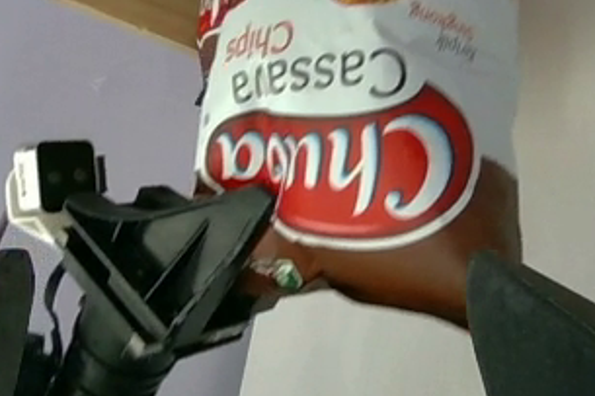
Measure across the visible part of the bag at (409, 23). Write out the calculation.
Actual span ≈ 13.0 cm
Opposite edges: (223, 7), (516, 33)
Span in the image = √((516 − 223)² + (33 − 7)²) = 294 px
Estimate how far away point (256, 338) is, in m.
0.985
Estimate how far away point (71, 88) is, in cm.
99.8
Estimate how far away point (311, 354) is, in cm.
84.8
